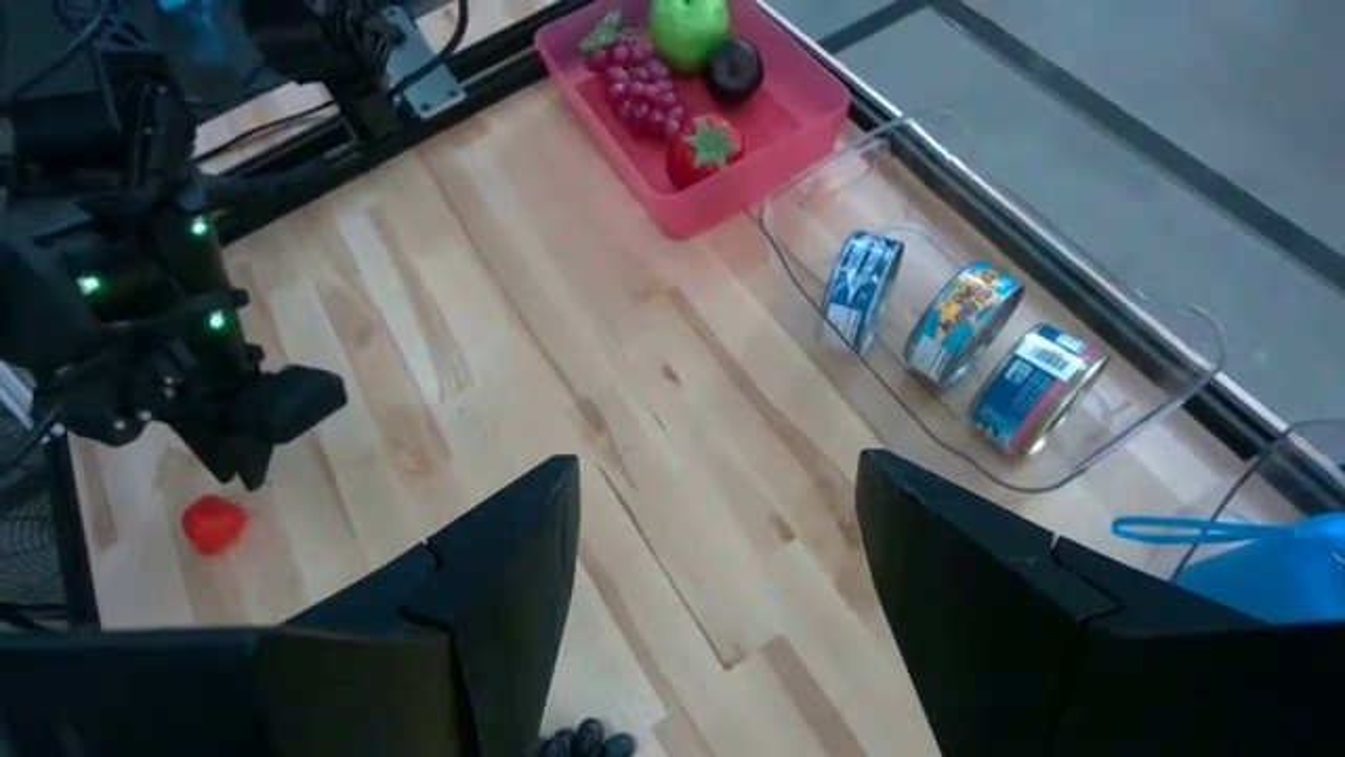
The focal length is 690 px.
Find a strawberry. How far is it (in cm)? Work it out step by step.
Location: (707, 148)
Endpoints: (667, 164), (735, 130)
Apparent size = √((735 - 667)² + (164 - 130)²) = 76 px
Actual size ≈ 6.2 cm
Depth = focal length × actual size / apparent size = 690 × 6.2 / 76 = 56.3 cm
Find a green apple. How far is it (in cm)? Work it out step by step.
Location: (694, 32)
Endpoints: (652, 36), (728, 36)
Apparent size = 728 - 652 = 76 px
Actual size ≈ 7.1 cm
Depth = focal length × actual size / apparent size = 690 × 7.1 / 76 = 64.5 cm
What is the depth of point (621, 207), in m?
0.61
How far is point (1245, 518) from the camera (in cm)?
42.9
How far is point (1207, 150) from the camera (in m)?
1.59
